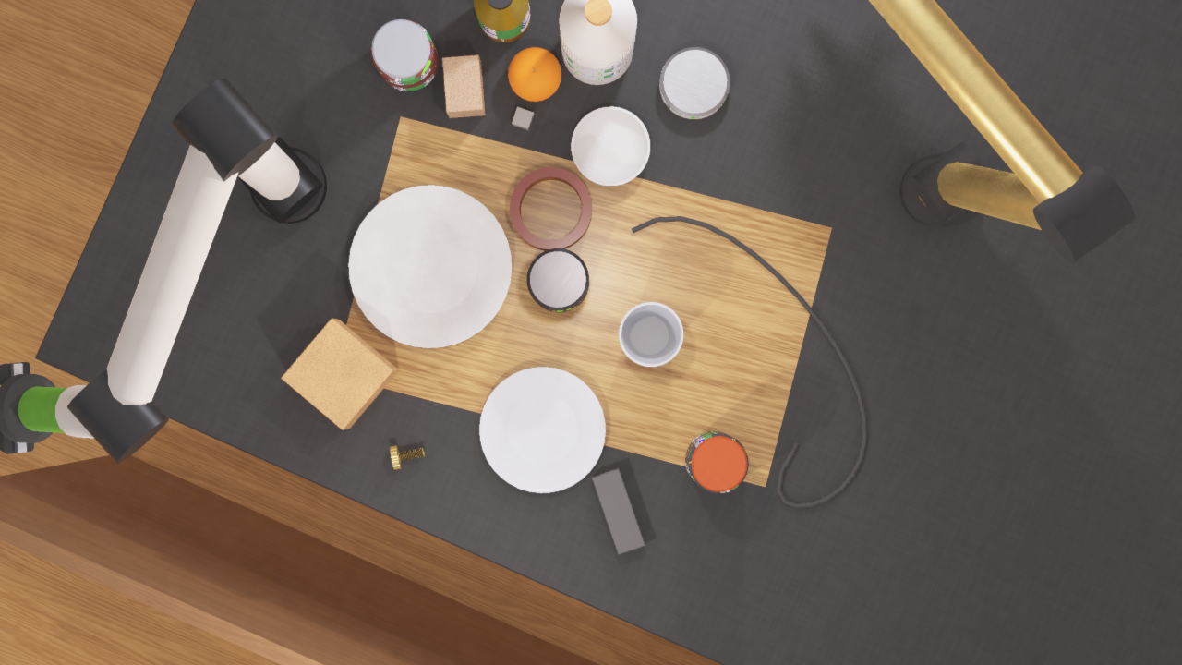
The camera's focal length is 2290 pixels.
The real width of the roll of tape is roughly 0.10 m.
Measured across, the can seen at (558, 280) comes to 0.07 m.
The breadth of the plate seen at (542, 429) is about 0.15 m.
